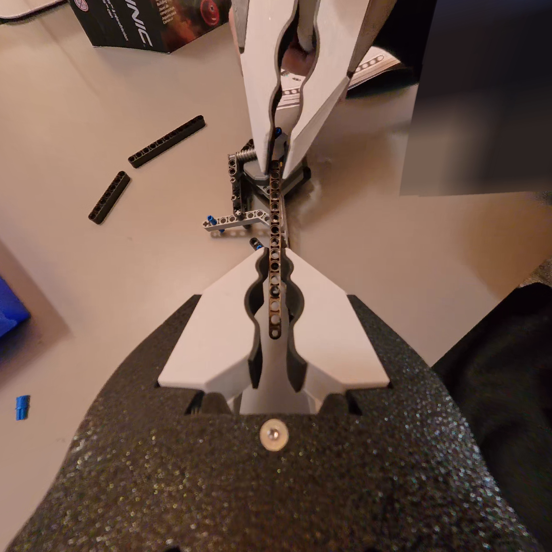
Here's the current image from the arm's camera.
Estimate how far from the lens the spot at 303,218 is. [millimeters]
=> It's 218 millimeters away.
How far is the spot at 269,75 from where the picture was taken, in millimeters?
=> Depth: 135 millimeters.
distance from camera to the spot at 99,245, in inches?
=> 8.1 inches or so.
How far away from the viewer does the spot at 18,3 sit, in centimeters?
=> About 28.3 centimeters from the camera.
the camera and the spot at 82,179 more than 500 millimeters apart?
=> no
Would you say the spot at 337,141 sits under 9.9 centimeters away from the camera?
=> no
